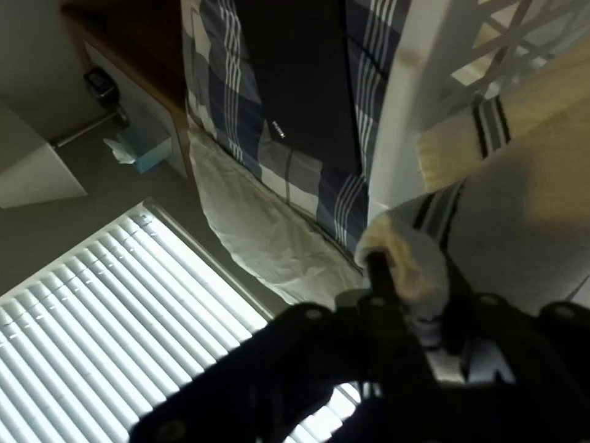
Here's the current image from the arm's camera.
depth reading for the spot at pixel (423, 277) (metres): 0.14
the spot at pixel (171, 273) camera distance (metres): 1.41
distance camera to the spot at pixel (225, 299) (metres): 1.37
